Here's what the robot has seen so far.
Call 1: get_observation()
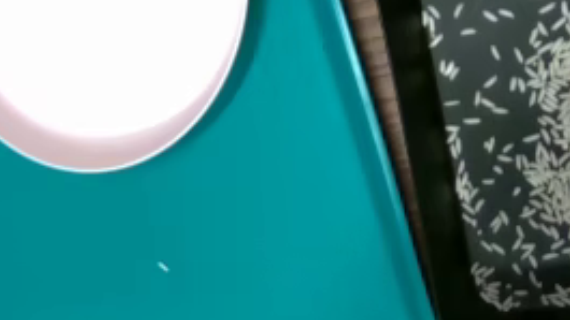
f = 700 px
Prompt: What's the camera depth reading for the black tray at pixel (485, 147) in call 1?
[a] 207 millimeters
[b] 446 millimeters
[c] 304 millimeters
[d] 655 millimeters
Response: [c]

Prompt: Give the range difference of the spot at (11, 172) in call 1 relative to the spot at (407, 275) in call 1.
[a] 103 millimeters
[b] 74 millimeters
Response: [b]

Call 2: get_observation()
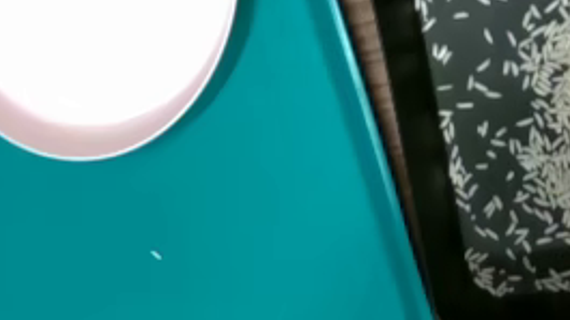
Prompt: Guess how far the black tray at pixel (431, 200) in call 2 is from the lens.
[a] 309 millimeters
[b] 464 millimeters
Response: [a]

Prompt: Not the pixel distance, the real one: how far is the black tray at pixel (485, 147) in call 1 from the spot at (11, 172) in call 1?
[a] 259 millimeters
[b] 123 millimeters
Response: [a]

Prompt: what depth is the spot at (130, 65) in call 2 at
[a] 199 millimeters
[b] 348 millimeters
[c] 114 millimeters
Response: [b]

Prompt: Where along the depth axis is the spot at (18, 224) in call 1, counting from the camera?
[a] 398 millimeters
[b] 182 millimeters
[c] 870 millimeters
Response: [a]

